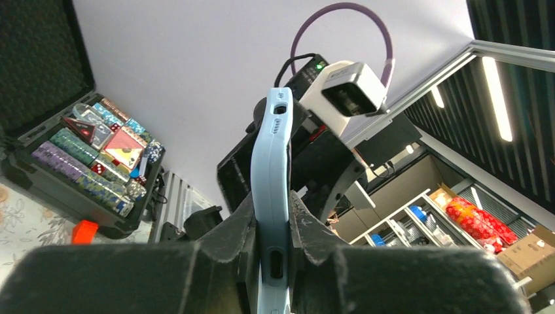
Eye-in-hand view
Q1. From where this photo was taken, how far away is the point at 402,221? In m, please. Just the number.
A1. 4.3

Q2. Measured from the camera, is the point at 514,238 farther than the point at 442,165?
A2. No.

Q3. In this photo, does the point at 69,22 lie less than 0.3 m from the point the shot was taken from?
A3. No.

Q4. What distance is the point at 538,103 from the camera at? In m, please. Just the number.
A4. 2.5

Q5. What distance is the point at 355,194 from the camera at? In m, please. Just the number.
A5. 1.2

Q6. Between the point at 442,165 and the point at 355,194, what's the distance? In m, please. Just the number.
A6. 4.0

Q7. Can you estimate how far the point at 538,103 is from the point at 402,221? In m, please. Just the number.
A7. 2.3

